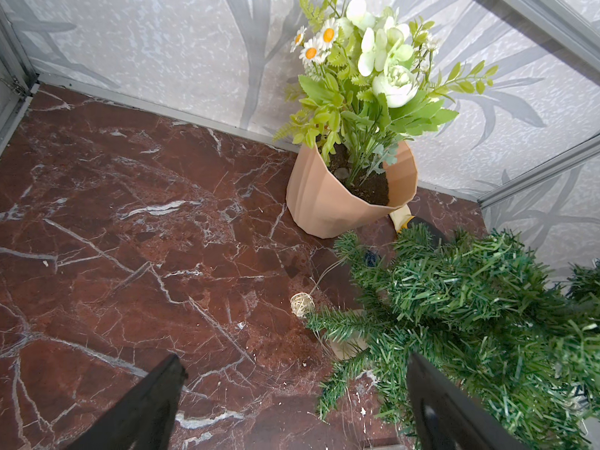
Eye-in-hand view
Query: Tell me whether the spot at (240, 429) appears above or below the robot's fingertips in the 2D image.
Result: Below.
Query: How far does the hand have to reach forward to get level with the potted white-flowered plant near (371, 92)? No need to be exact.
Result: 242 mm.
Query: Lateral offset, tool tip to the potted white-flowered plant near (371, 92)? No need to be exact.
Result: Right 84 mm.
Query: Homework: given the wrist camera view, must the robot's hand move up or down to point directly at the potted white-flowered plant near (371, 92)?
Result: Up.
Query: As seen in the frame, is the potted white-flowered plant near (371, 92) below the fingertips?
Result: No.
